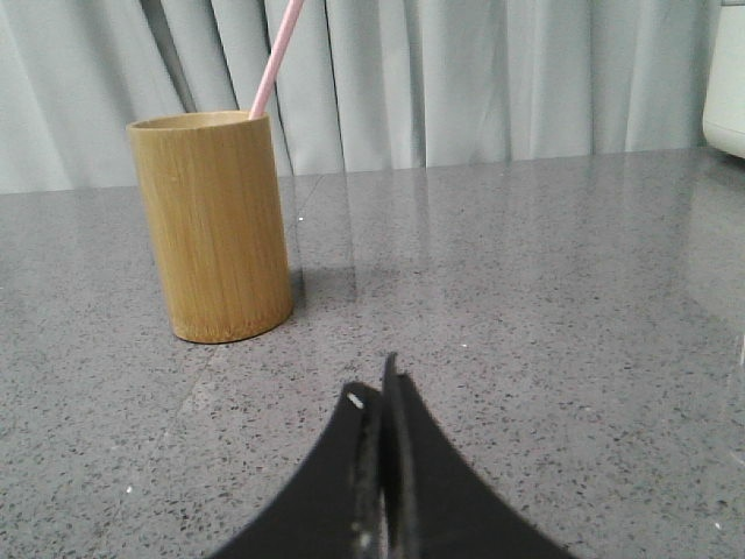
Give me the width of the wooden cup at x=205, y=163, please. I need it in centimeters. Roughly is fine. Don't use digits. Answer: Eight centimetres
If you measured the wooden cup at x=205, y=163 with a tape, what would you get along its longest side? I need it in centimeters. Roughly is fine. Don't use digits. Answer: Fifteen centimetres
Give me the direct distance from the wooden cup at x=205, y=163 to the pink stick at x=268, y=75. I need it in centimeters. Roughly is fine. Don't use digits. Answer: Seven centimetres
